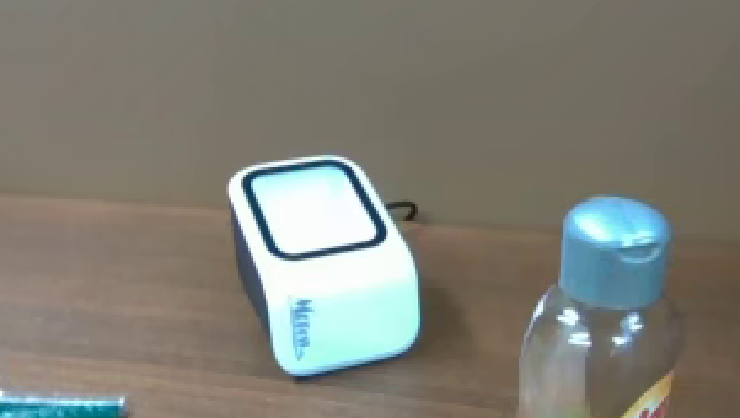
Looking at this photo, what's the depth of pixel (45, 330)?
about 49.1 centimetres
depth of pixel (72, 212)
about 66.4 centimetres
Quick sanity check: pixel (342, 11) more than 100 centimetres out from the camera?
no
For the log: distance between pixel (45, 330) and pixel (342, 11)?
about 30.2 centimetres
Tell which is farther away: pixel (384, 180) or pixel (456, 365).
pixel (384, 180)
I need to know if pixel (50, 379) is closer than 81 centimetres to the camera.
yes
How far back from the lens is pixel (269, 13)?
about 60.1 centimetres
